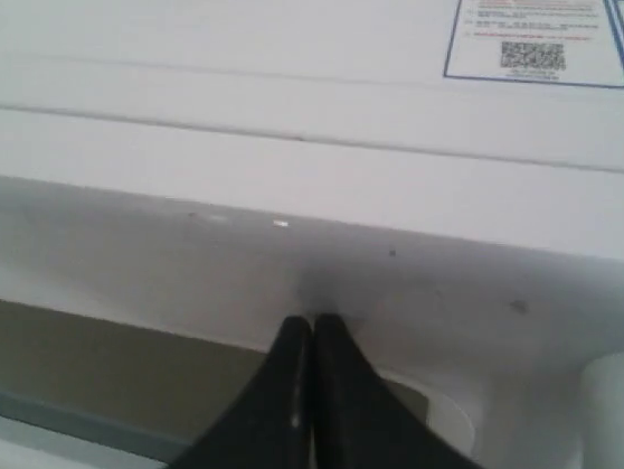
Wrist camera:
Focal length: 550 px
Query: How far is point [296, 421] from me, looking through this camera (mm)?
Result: Point [296, 421] sits about 79 millimeters away.
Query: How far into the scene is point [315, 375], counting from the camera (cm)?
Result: That's 9.7 centimeters.
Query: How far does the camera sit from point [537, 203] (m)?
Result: That's 0.100 meters.
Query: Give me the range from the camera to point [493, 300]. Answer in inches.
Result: 4.0 inches from the camera.
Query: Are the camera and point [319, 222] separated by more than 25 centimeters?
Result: no
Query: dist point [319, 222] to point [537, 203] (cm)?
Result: Just about 4.0 centimeters.
